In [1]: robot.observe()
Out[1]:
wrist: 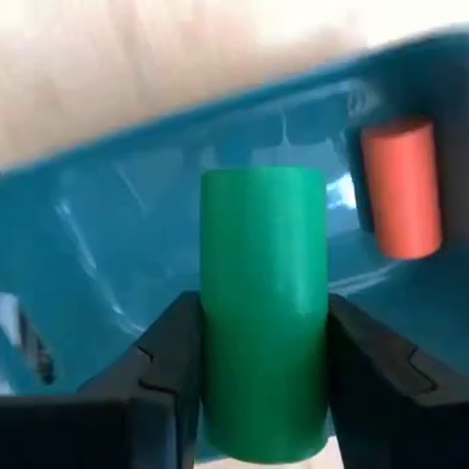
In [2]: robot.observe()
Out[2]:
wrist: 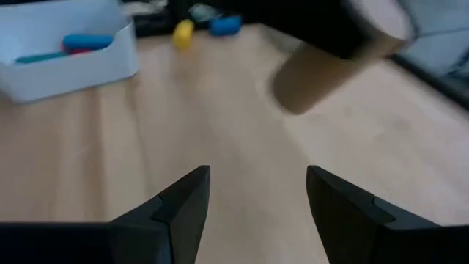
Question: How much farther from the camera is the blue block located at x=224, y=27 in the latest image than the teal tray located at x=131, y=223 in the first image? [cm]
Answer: 26.4cm

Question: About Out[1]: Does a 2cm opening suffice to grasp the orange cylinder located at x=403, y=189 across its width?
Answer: No

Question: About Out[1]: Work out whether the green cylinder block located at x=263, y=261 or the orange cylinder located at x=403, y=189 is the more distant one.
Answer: The orange cylinder

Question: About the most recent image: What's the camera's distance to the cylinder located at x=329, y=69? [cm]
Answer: 10.2cm

